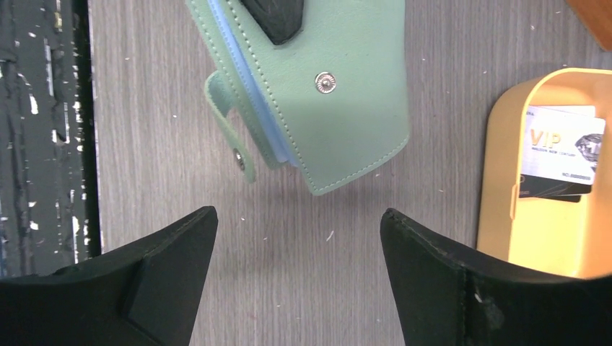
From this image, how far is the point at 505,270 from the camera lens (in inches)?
2.85

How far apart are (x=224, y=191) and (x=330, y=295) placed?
0.120 m

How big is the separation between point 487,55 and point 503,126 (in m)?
0.065

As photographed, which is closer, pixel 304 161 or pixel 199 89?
pixel 304 161

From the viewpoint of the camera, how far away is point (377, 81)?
134 mm

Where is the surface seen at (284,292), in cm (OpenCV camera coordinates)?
(-1.4, 9.2, 24.9)

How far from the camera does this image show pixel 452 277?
3.03 inches

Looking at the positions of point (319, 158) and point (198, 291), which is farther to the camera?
point (319, 158)

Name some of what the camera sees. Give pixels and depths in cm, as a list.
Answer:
- card holder (339, 94): 13.3 cm
- black base rail (43, 144): 22.4 cm
- oval orange dish (498, 180): 23.1 cm

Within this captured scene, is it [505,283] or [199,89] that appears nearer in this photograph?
[505,283]

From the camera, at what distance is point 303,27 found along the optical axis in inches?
4.65

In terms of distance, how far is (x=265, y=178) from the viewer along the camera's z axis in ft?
0.791

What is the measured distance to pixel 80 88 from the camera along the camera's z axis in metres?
0.226

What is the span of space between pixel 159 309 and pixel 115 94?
19.5 centimetres

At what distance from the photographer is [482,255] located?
0.088 meters

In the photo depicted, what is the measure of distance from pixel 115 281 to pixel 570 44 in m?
0.349

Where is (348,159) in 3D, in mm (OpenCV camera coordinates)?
(22, -8, 148)

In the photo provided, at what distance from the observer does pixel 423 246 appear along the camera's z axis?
0.313ft
